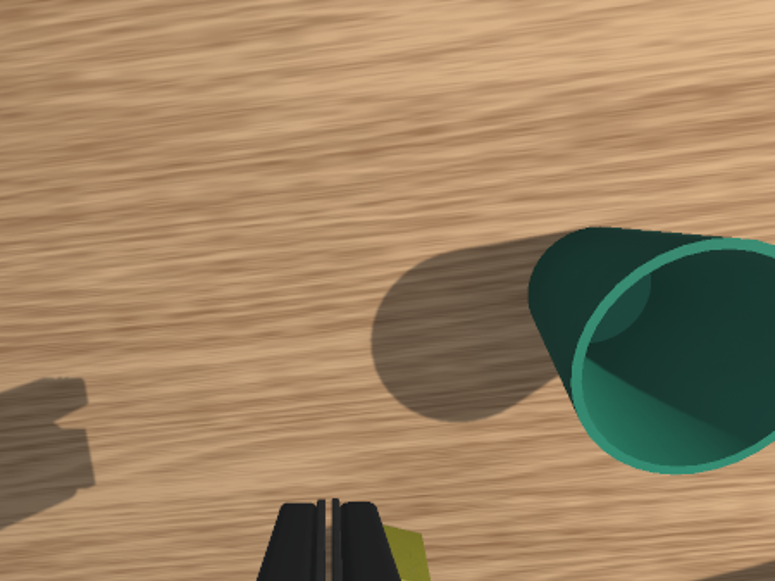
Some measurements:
hand lined up w/ the point at <426, 390> to within 30 millimetres? Yes or no?
No
Which vertical adjustment, up or down in the camera picture, aims the jaws straight at the point at <405, 530>?
Down
Given the gripper's current pointing direction, how far ahead of the fingertips is the cup seen at <662, 343>? Roughly is fine. Don't use digits.
One hundred twenty-one millimetres
which way to nudge the arm for the cup seen at <662, 343>, left or right
Right
How far must the jaws travel forward to reach the level of the point at <405, 530>? Roughly is fine. Don't use digits.
One hundred forty-three millimetres
how far left-right is the point at <405, 530> relative to the hand
Roughly is fine. Don't use digits.
Right: thirty-seven millimetres
Measure how far the point at <440, 430> is from the gripper's fingertips. Roughly is fine. Don't use digits.
One hundred sixty-eight millimetres
how far ahead along the gripper direction is the point at <426, 390>
Roughly is fine. Don't use digits.
One hundred forty-six millimetres
